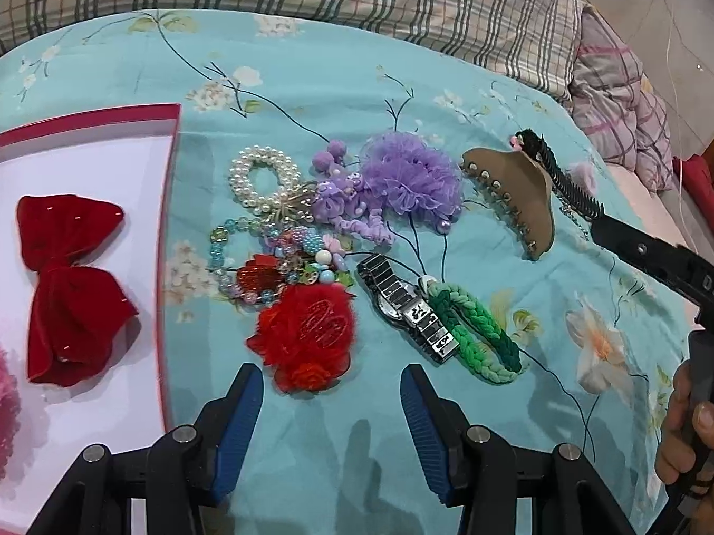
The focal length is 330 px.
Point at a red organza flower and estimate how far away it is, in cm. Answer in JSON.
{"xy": [304, 336], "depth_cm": 16.3}
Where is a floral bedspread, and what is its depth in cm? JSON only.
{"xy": [333, 531], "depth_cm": 12.5}
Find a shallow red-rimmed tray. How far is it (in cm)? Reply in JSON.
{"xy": [110, 154], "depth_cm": 19.3}
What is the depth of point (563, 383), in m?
0.180
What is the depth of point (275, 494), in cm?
13.2
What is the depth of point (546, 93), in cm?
47.3
